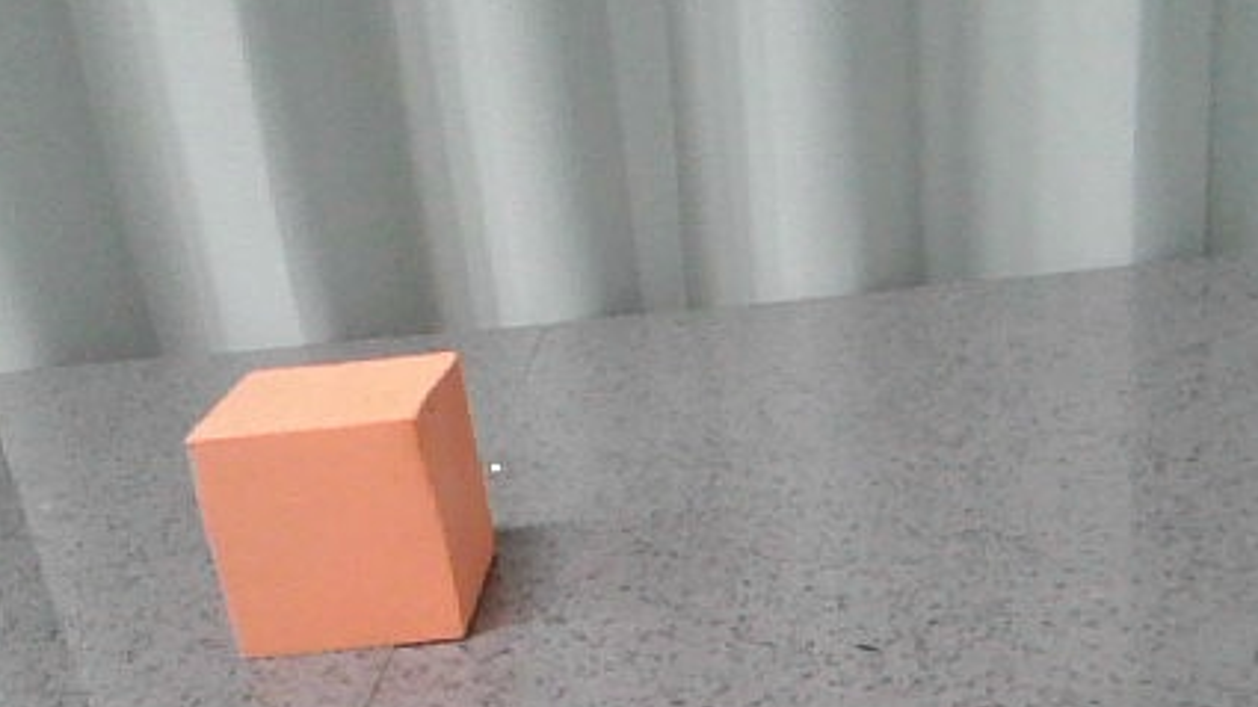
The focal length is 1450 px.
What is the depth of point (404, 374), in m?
0.402
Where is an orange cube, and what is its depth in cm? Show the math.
Position in the image: (335, 471)
Edge pixels: (203, 519), (483, 492)
Apparent size = sqrt((483 - 203)^2 + (519 - 492)^2) = 281 px
True size ≈ 7.8 cm
Depth = focal length * true size / apparent size = 1450 * 7.8 / 281 = 40.2 cm
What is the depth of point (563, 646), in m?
0.378
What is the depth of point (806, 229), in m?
0.669
